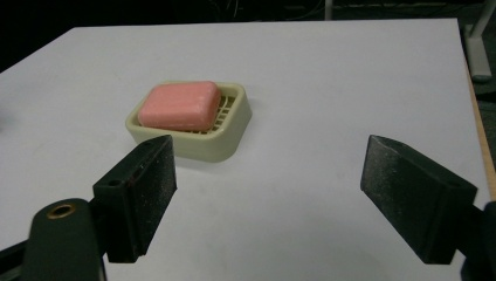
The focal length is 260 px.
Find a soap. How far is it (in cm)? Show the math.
Pixel: (178, 105)
Opposite edges: (142, 105), (218, 105)
Span in pixels = 218 - 142 = 76 px
Actual span ≈ 7.9 cm
Distance from the camera = focal length * actual span / span in pixels = 260 * 7.9 / 76 = 27.0 cm
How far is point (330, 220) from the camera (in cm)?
19.2
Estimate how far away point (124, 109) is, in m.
0.34
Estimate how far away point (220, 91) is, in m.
0.28
